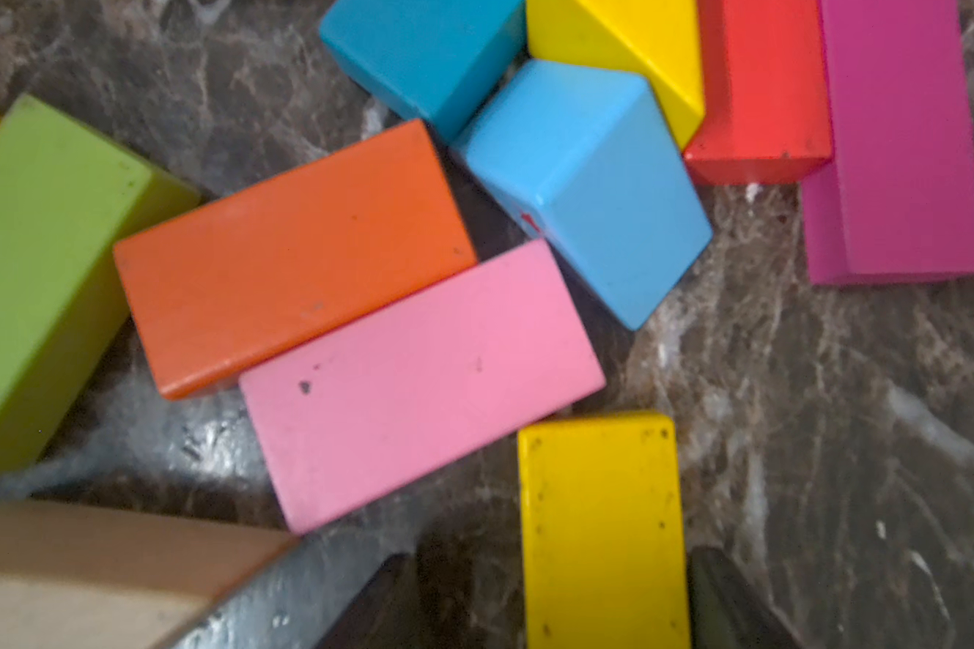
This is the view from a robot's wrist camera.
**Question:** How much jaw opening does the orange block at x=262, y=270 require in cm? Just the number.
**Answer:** 2.9

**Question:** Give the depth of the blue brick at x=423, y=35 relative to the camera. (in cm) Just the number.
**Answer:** 9.6

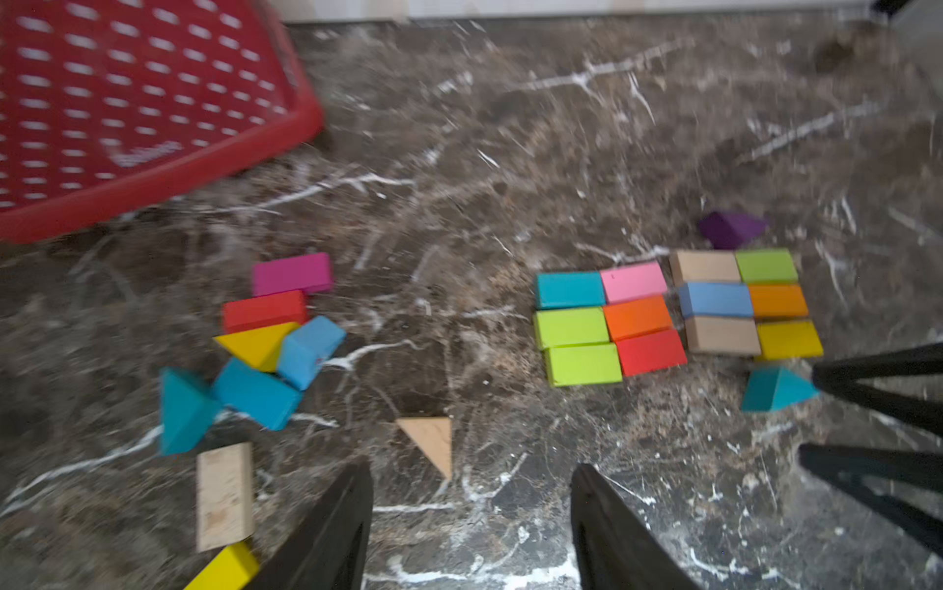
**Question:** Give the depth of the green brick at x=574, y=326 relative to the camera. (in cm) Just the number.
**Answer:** 28.9

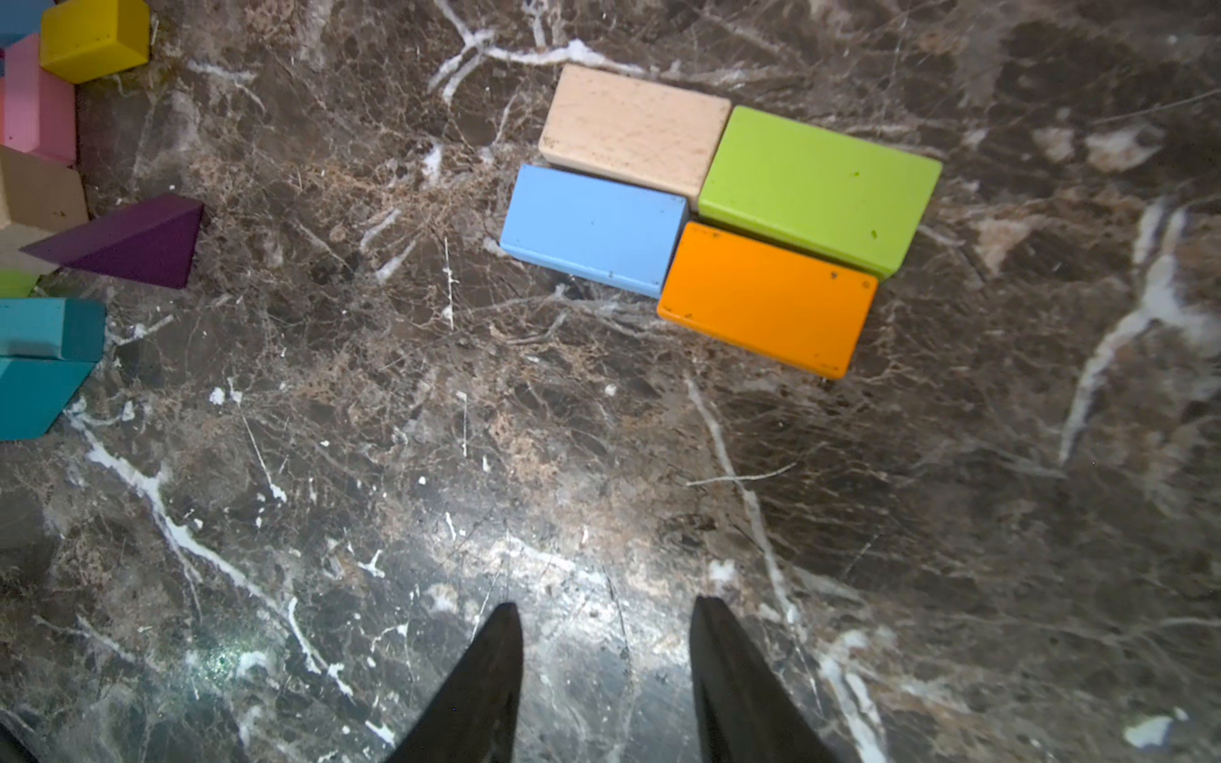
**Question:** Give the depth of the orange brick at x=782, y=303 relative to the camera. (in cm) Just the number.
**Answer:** 12.7

